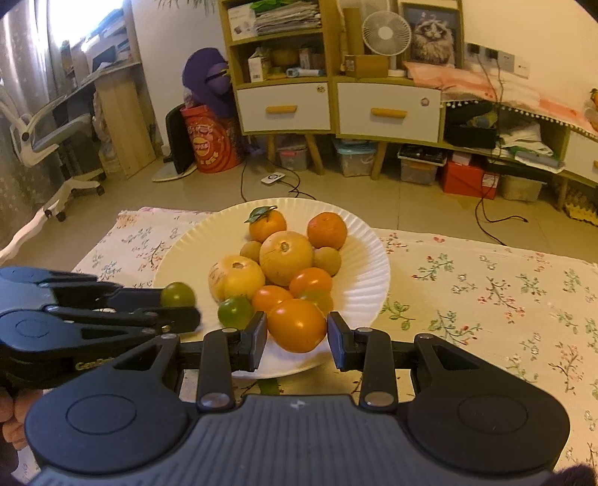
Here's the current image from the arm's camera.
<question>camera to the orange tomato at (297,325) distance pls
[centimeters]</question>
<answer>14.3 cm</answer>
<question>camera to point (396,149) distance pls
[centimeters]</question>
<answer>99.2 cm</answer>
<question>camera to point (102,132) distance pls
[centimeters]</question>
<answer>123.6 cm</answer>
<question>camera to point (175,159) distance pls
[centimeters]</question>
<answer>119.4 cm</answer>
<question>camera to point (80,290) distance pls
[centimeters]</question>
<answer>14.3 cm</answer>
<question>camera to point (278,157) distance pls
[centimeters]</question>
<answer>116.1 cm</answer>
